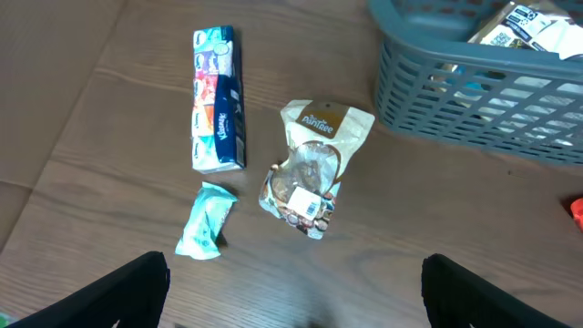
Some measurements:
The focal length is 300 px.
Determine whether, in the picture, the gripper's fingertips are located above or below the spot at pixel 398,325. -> The gripper's fingertips appear above the spot at pixel 398,325 in the picture.
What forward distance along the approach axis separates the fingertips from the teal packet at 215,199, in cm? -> 31.6cm.
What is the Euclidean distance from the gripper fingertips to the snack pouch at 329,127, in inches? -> 15.4in away.
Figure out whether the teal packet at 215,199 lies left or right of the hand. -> That's left.
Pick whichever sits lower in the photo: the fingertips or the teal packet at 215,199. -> The fingertips are lower in the photo.
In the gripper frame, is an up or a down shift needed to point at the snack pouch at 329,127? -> Go down.
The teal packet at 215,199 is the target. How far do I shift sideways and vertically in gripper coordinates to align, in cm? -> Go 12.1cm to the left and 17.9cm down.
